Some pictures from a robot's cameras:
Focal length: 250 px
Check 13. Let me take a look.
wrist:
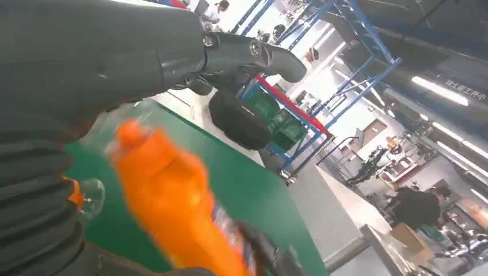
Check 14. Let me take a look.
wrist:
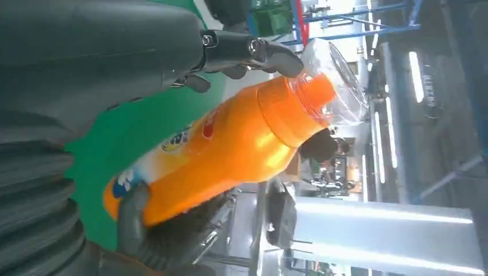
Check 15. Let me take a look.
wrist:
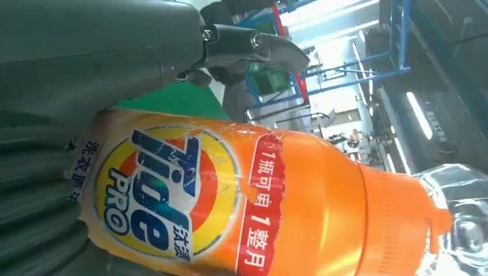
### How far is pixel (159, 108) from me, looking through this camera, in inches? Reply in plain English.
About 24.1 inches from the camera.

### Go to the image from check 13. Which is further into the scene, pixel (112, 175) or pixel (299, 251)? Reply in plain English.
Pixel (299, 251), I'd say.

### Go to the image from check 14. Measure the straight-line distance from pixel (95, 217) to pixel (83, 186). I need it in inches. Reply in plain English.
Close to 2.2 inches.

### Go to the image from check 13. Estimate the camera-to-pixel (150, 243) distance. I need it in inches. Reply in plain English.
Roughly 14.7 inches.

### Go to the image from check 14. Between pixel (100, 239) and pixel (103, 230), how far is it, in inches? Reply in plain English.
Best guess: 0.6 inches.

